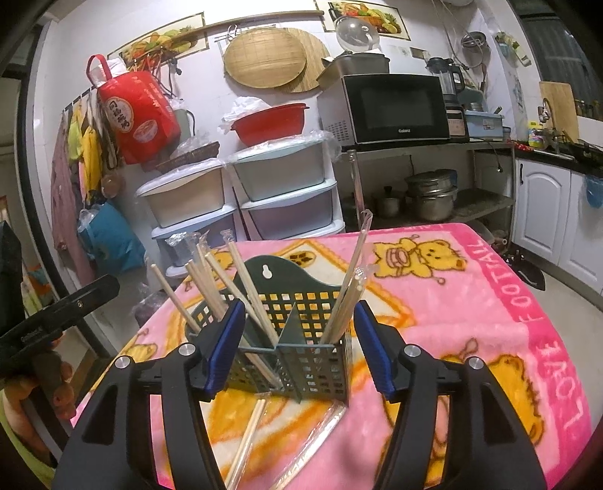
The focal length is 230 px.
Q: What is the distance between the camera and the surface at column 445, row 280? (in millimetres) Leave out the unit.
A: 365
Q: I want to know how far the microwave at column 396, row 109 is from the surface at column 445, row 280. (in millimetres) Leave out the unit.
A: 617
Q: Which of these two is further from the camera: the dark green perforated utensil holder at column 313, row 362, the pink bear blanket at column 471, row 302?
A: pink bear blanket
Q: Note to self: check how much farther the microwave at column 396, row 109 is from the camera than the surface at column 272, row 403. (in millimetres) Leave out the unit.
A: 416
